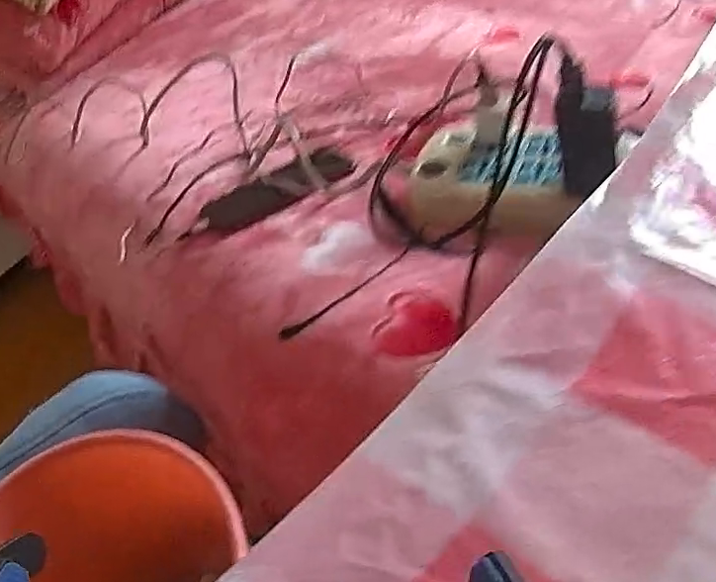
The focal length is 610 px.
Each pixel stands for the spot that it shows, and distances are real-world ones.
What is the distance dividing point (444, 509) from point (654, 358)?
0.090 meters

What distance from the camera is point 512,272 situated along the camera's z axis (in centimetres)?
37.3

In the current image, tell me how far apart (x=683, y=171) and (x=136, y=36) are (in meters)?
1.415

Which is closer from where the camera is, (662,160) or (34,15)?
(662,160)

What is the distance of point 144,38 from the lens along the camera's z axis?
1.309 m

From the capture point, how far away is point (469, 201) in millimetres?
417

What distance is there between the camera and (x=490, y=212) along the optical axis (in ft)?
1.350

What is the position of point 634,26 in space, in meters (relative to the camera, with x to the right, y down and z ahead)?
(0.336, -0.324, 0.628)

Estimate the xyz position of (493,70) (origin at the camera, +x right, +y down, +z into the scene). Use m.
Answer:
(0.151, -0.240, 0.621)

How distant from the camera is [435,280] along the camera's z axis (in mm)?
383

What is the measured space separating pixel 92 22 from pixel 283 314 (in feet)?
3.971

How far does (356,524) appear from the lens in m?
0.175

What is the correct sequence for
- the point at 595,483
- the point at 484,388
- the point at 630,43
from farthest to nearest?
the point at 630,43 → the point at 484,388 → the point at 595,483

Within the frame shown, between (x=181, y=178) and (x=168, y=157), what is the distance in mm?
71

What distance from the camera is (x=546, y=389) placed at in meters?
0.194

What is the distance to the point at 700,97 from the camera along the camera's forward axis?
1.019 feet

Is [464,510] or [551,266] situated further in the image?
[551,266]

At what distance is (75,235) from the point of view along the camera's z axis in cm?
73.4

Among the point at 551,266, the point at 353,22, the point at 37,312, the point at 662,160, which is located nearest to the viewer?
the point at 551,266

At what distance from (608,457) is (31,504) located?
0.330 meters

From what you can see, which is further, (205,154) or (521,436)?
(205,154)

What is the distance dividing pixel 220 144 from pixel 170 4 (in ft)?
3.318

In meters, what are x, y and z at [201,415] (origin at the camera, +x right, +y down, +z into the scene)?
(-0.126, 0.099, 0.475)
